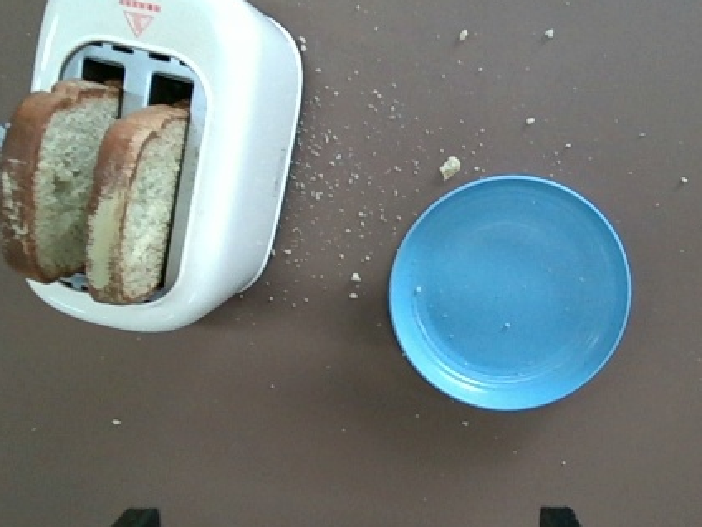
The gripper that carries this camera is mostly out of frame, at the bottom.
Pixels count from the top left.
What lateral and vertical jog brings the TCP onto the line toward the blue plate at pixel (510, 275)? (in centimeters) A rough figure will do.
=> 11 cm to the right; 3 cm up
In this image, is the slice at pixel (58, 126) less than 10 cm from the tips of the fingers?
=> Nope
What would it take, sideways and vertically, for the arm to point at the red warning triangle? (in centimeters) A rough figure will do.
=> 13 cm to the left; 19 cm up
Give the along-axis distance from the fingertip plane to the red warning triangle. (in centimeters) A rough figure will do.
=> Around 21 cm
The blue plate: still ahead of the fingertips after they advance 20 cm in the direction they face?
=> Yep
